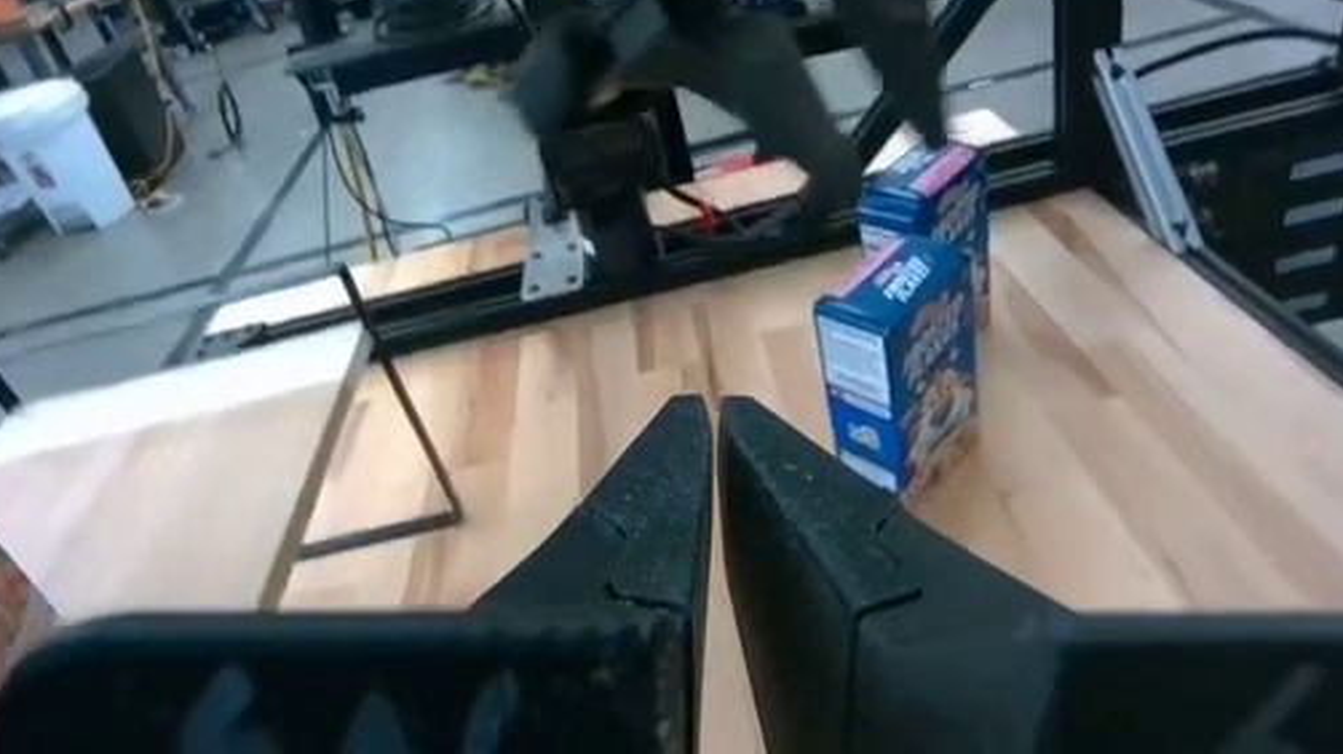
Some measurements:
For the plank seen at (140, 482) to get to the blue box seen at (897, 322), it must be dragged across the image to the right.
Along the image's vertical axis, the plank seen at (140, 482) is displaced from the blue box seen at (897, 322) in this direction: down.
